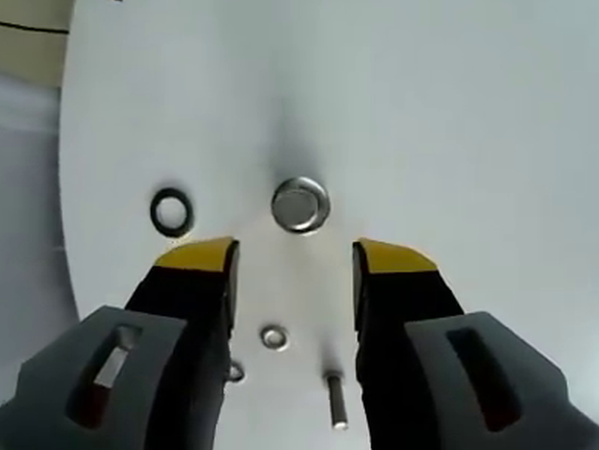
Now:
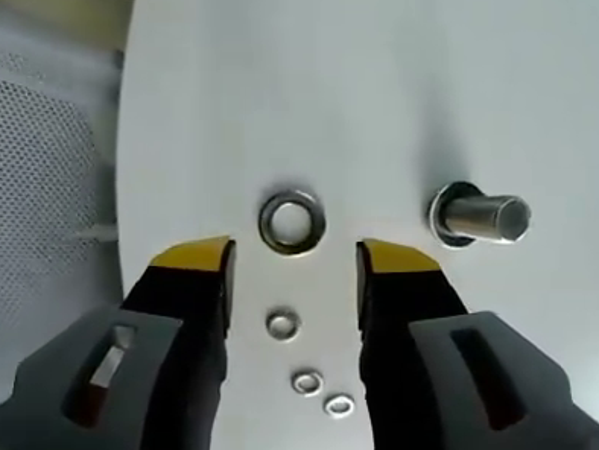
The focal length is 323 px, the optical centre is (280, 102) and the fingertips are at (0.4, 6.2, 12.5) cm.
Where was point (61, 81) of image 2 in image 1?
[13, 116]
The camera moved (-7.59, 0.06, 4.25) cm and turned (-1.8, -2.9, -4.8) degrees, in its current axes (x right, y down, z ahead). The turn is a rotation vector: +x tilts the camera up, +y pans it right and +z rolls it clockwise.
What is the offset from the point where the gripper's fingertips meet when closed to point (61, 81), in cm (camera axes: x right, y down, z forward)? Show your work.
Same point in image 1: (13, 116)
Lens distortion: too large to triangulate
Depth by eye ≈ 18.1 cm
Right of the camera ≈ -14.8 cm
Down from the camera ≈ -1.5 cm
From the fingertips = (right, down, depth) - fingertips = (-14.8, -1.5, 18.1) - (0.4, 6.2, 12.5) = (-15.2, -7.7, 5.6) cm
Between the fingers? no
